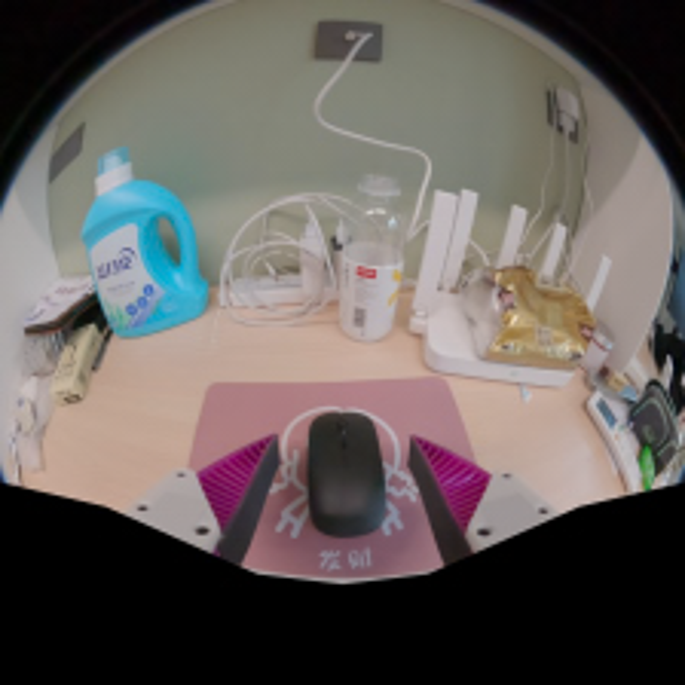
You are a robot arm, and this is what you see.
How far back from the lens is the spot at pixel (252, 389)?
26.2 centimeters.
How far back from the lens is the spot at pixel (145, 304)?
28.8 centimeters.
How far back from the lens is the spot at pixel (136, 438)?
20.1 centimeters.
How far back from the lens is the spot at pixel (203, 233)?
34.9 centimeters.
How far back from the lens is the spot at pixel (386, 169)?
30.4 centimeters.
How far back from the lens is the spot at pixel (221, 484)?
9.7 centimeters.
